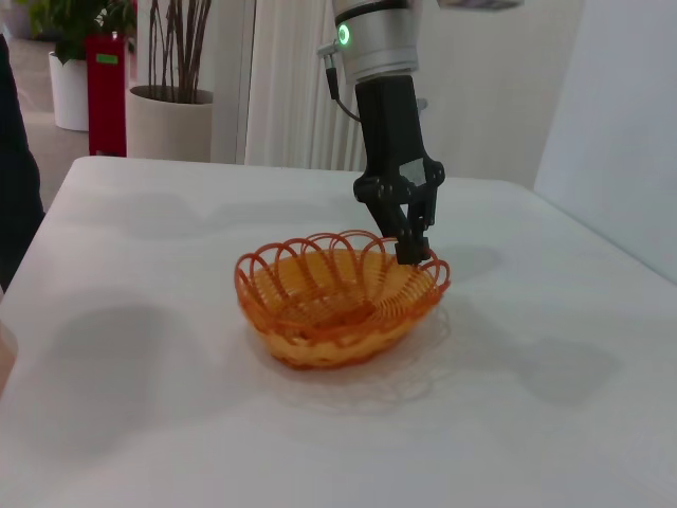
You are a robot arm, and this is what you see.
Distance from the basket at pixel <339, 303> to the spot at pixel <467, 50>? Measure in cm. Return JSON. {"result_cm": 98.0}
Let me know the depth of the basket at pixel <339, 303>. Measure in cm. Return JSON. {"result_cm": 51.1}
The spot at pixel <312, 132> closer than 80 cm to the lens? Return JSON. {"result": false}
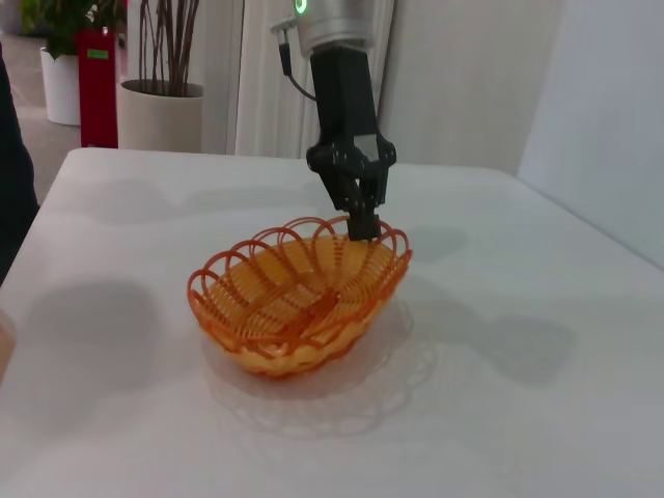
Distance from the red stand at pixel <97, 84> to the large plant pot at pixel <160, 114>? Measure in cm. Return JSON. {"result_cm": 105.4}
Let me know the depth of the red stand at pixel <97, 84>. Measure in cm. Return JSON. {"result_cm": 315.6}
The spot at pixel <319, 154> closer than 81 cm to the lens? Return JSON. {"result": true}
